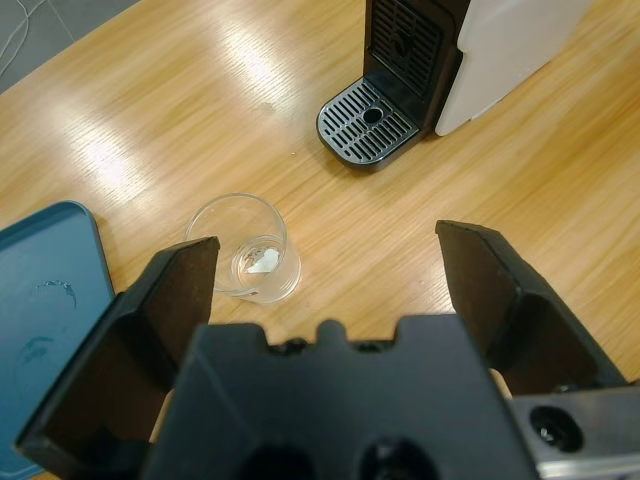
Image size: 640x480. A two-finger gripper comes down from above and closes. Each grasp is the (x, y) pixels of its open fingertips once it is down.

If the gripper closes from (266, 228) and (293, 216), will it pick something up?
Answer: Yes

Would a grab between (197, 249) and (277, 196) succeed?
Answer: No

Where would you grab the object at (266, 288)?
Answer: [[272, 258], [305, 269]]

